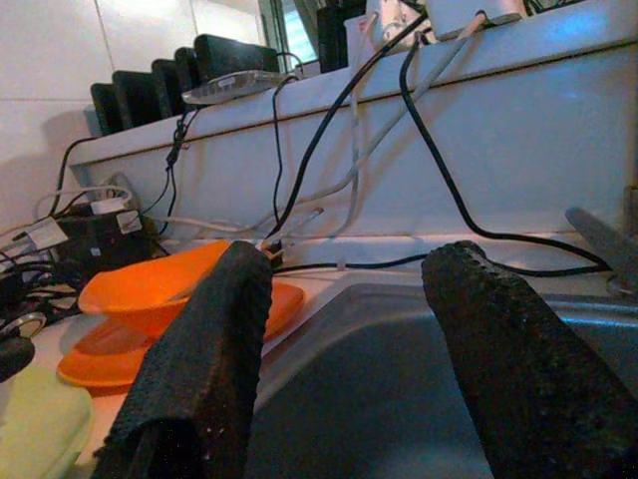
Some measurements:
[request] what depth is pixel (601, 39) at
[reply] 0.306 meters.
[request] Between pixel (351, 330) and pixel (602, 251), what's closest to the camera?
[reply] Pixel (602, 251).
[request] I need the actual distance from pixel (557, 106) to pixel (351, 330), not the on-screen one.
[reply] 0.263 meters.
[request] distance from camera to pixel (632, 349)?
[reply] 0.285 meters.
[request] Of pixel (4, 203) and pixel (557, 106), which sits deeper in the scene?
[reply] Pixel (4, 203).
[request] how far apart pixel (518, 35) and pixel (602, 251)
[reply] 0.187 meters.
